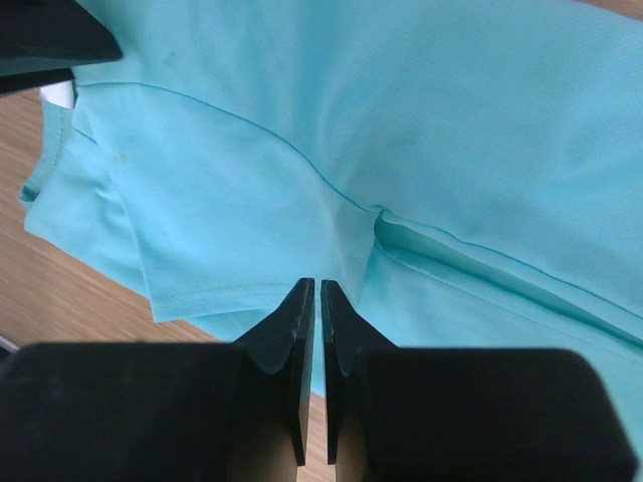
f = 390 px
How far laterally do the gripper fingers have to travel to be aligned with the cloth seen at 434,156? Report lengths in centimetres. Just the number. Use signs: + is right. +5.4
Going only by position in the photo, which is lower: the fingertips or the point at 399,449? the point at 399,449
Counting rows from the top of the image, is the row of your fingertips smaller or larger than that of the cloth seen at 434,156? larger
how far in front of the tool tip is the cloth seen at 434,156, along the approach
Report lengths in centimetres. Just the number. 6.4
